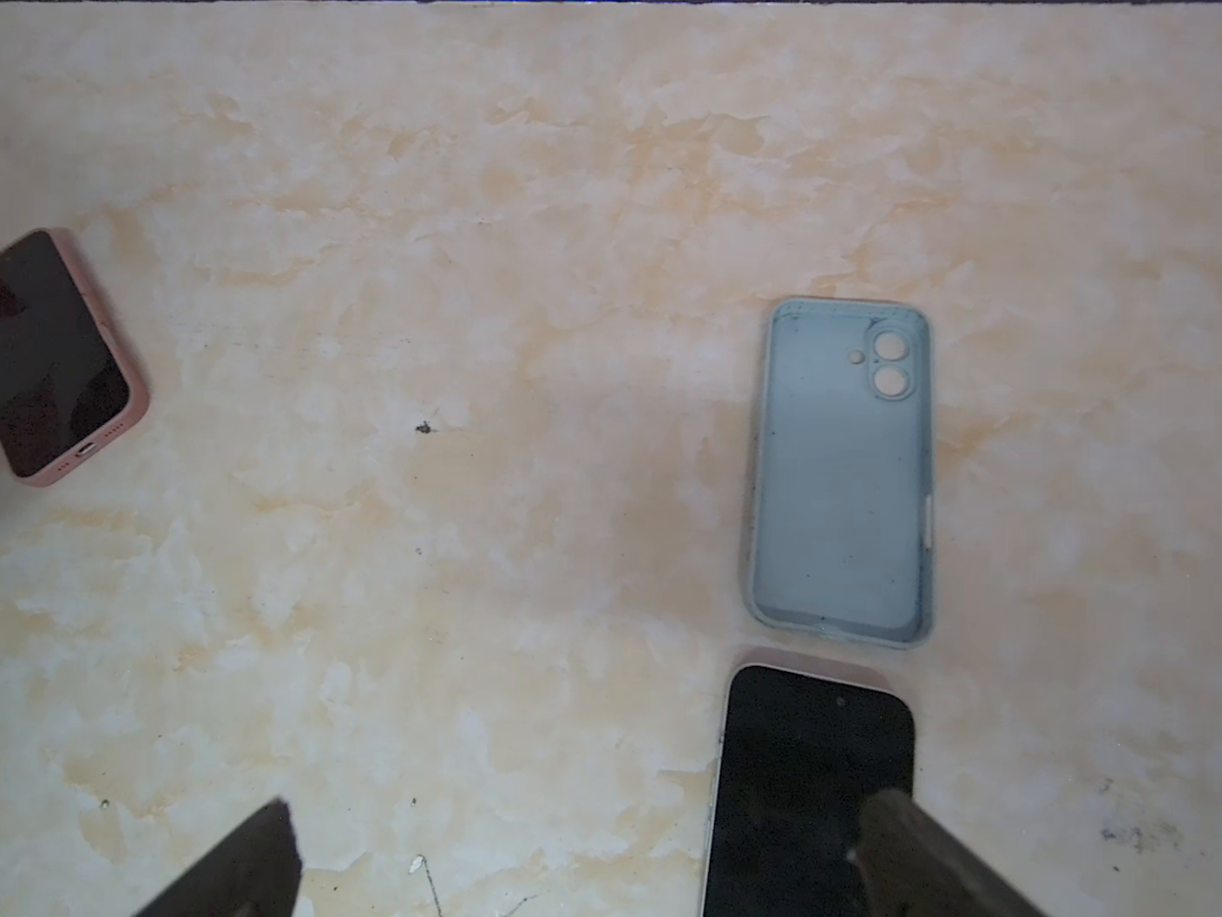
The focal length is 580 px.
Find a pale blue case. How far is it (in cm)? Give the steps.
Position in the image: (843, 471)
Edge pixels: (836, 637), (862, 301)
Apparent size = √((862 - 836)² + (637 - 301)²) = 337 px
Actual size ≈ 15.1 cm
Depth = focal length × actual size / apparent size = 580 × 15.1 / 337 = 26.0 cm
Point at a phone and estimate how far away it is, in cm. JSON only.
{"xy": [56, 378], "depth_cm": 31.7}
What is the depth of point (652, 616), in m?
0.255
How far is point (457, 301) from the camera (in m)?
0.316
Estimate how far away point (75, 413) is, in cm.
30.8
